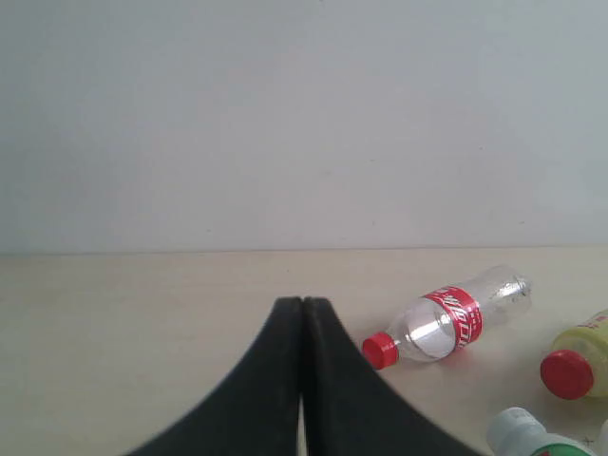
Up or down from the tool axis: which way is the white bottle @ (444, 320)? Down.
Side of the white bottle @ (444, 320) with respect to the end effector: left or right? Right.
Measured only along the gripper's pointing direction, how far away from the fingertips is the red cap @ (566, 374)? 24cm.
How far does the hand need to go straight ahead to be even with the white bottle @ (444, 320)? 29cm.
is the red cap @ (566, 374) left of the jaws No.
